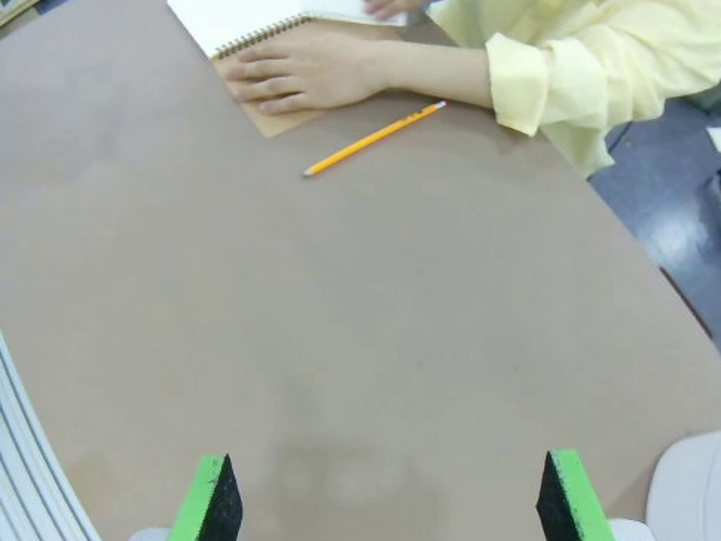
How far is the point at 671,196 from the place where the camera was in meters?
1.669

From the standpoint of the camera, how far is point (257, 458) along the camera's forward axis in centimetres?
42.1

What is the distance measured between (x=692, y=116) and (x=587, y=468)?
1995 millimetres

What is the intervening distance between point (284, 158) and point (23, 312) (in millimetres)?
302

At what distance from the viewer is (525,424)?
0.447 metres

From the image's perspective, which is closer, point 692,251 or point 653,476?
point 653,476

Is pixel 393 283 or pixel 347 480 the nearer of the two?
pixel 347 480

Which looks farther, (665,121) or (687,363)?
(665,121)

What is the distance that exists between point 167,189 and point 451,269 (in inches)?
11.32

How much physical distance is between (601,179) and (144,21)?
151.0cm

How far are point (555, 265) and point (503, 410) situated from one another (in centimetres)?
15.7

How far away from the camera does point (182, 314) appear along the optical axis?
46.4 cm

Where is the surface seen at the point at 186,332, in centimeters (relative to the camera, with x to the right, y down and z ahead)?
(-15.3, 5.2, 45.8)

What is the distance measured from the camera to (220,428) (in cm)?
42.8

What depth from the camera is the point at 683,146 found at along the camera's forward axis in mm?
1772

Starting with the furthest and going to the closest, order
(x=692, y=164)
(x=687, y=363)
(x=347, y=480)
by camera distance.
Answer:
1. (x=692, y=164)
2. (x=687, y=363)
3. (x=347, y=480)

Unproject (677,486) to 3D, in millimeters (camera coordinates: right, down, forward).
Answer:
(271, 182, 381)

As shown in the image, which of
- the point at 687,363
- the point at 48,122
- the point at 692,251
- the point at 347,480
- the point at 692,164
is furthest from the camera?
the point at 692,164

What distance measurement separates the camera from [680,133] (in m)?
1.803

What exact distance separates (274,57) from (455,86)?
0.196m

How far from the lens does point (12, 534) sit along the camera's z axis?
48.7cm

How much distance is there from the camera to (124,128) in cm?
53.8

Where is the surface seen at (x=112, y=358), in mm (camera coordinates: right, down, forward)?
(-222, 75, 443)
